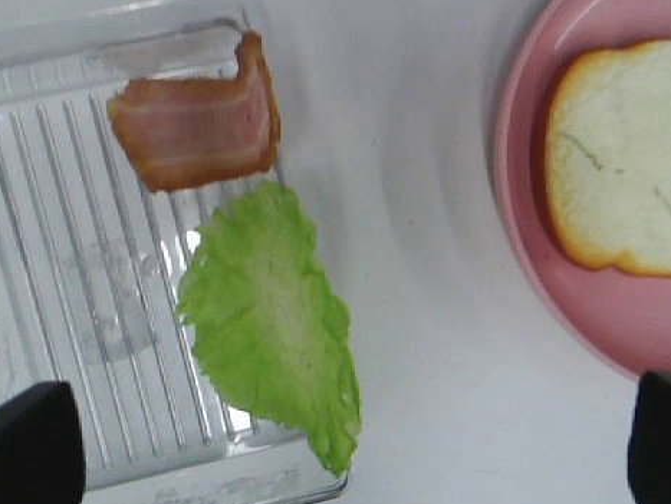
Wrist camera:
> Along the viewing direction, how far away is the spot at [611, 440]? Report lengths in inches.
13.0 in.
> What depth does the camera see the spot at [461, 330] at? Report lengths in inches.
12.7 in.
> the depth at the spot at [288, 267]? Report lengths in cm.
26.7 cm.
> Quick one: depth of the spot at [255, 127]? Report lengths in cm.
27.5 cm.
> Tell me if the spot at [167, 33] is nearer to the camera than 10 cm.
No.
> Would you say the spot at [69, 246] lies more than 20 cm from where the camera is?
Yes.
